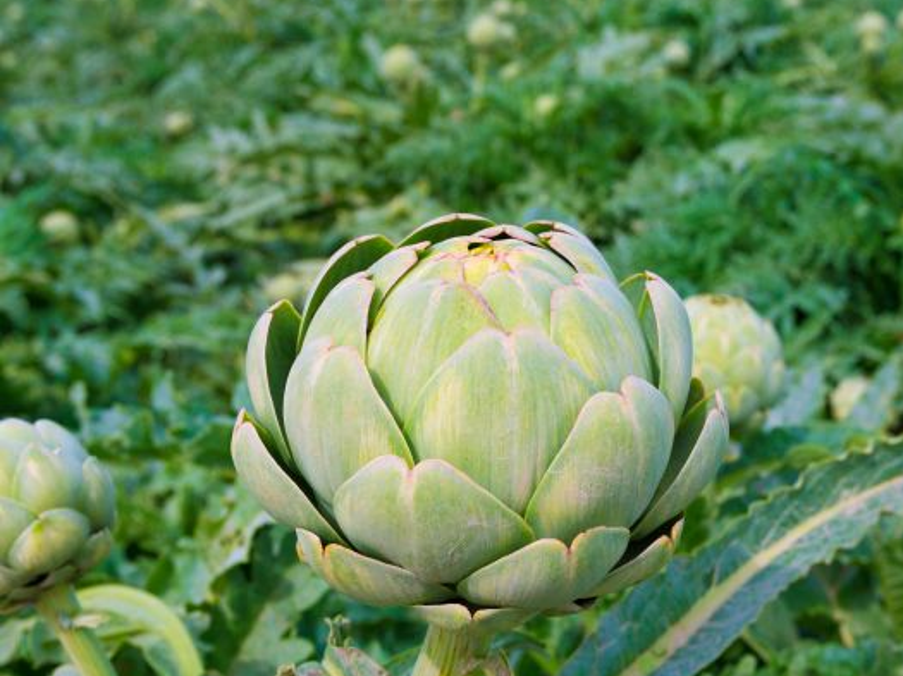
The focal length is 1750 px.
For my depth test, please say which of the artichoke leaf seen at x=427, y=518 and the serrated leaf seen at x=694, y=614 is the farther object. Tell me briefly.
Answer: the serrated leaf
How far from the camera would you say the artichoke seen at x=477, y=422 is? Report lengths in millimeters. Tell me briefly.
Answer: Maybe 360 mm.
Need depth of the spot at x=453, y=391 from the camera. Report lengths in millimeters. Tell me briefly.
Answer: Approximately 361 mm.
